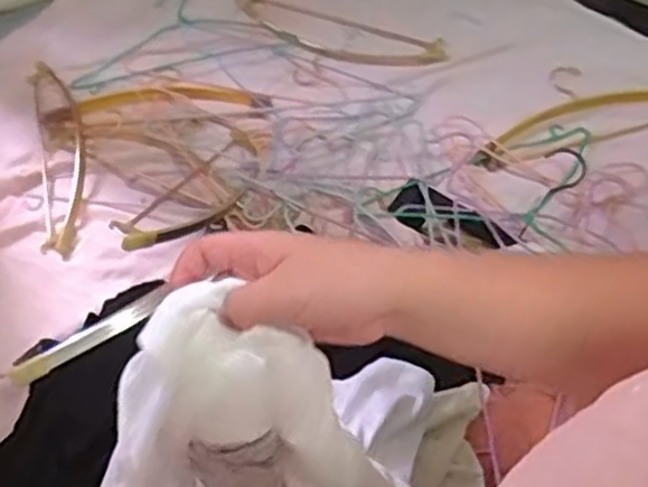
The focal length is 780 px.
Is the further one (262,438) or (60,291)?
(60,291)

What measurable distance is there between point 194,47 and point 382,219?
1.594ft

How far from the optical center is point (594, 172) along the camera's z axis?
3.499 ft

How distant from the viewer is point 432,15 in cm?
121.0

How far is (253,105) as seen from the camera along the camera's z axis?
45.68 inches

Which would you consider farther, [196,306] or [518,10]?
[518,10]

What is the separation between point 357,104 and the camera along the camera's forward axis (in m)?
1.157

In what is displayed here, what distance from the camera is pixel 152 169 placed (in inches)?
44.65

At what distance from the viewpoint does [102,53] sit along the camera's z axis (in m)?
1.273

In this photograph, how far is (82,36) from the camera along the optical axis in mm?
1288

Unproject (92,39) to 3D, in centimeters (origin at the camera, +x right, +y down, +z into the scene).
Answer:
(-38.8, -34.1, 128.5)

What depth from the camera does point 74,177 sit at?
3.728ft

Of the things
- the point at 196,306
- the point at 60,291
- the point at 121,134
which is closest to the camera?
the point at 196,306

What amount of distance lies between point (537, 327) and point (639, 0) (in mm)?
1467

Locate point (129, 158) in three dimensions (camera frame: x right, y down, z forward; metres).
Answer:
(-0.290, -0.127, 1.150)

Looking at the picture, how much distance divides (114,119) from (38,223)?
0.196 m

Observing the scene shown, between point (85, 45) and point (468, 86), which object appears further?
point (85, 45)

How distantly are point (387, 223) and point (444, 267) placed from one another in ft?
1.944

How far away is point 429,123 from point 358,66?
0.502 feet

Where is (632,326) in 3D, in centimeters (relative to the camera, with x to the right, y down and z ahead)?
(15.5, 4.1, 39.7)

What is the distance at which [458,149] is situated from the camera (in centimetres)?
106.7

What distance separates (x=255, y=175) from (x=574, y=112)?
1.516 feet

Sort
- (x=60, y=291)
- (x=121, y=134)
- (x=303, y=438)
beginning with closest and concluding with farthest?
(x=303, y=438) → (x=60, y=291) → (x=121, y=134)
